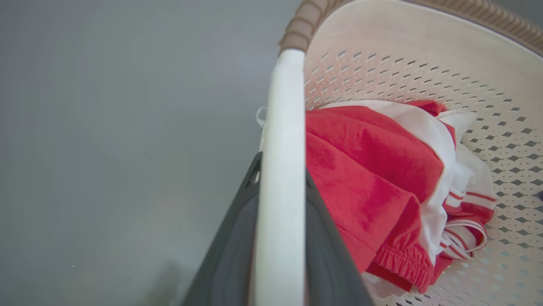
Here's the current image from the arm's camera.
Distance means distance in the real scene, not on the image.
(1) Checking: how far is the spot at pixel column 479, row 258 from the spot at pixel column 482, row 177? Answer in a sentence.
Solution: From the spot at pixel column 479, row 258 to the spot at pixel column 482, row 177 it is 0.080m.
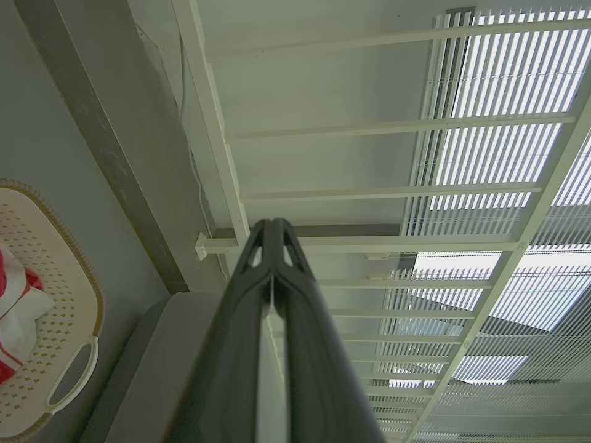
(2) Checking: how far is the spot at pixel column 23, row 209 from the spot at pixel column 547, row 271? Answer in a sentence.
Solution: From the spot at pixel column 23, row 209 to the spot at pixel column 547, row 271 it is 1.560m.
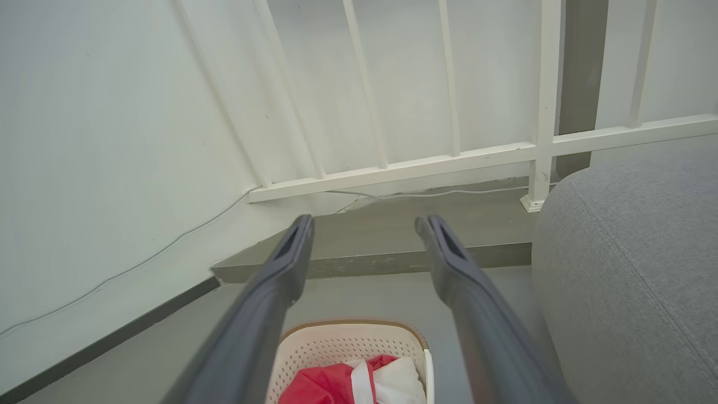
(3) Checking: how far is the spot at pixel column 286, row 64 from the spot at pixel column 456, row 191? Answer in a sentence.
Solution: From the spot at pixel column 286, row 64 to the spot at pixel column 456, row 191 it is 0.632m.
